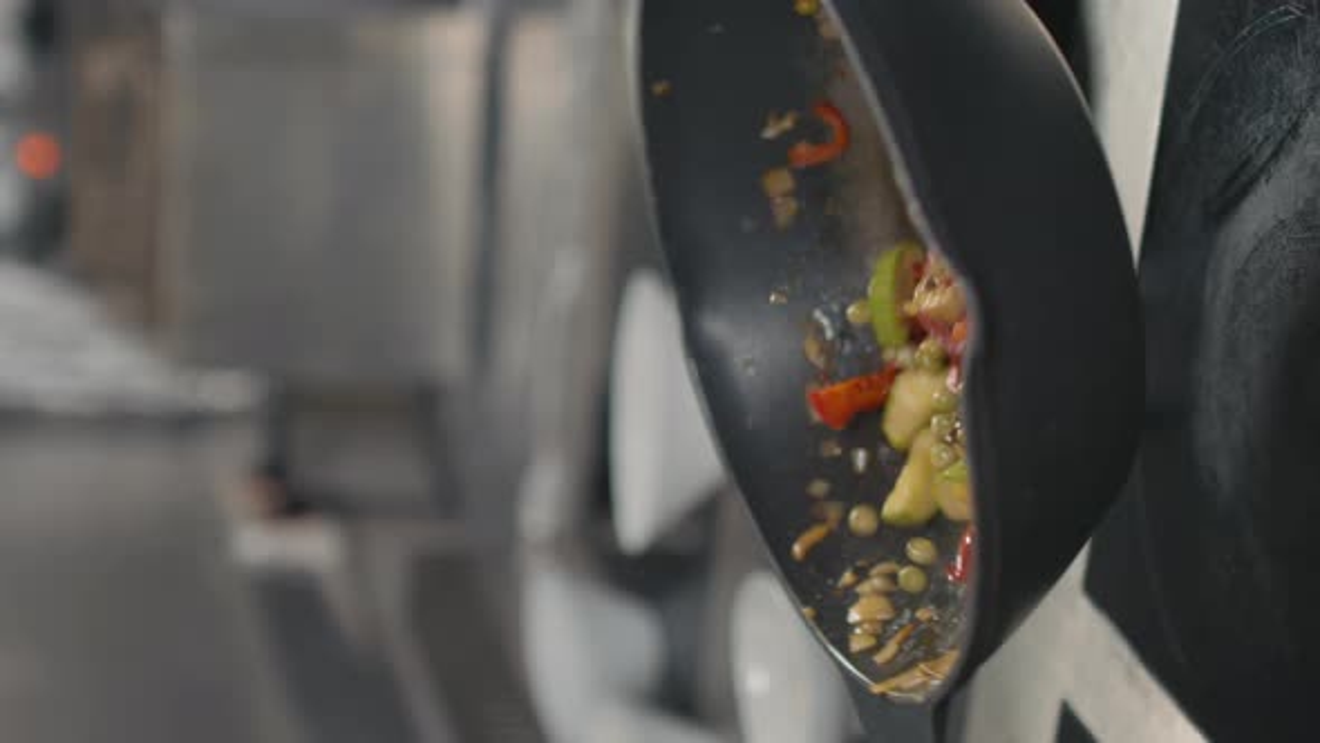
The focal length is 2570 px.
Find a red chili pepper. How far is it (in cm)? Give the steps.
Pixel: (851, 397)
Edges: (817, 412), (898, 372)
Size in the image = sqrt((898 - 817)^2 + (412 - 372)^2) = 90 px
Physical size: about 3.0 cm
Depth = focal length * physical size / size in the image = 2570 * 3.0 / 90 = 85.7 cm
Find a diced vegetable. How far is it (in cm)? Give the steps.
Pixel: (893, 292)
Edges: (884, 348), (902, 242)
Size in the image = sqrt((902 - 884)^2 + (348 - 242)^2) = 108 px
Physical size: about 3.5 cm
Depth = focal length * physical size / size in the image = 2570 * 3.5 / 108 = 83.3 cm
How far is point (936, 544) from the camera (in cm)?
82.5
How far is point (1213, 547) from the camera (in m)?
0.769
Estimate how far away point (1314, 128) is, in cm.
71.8
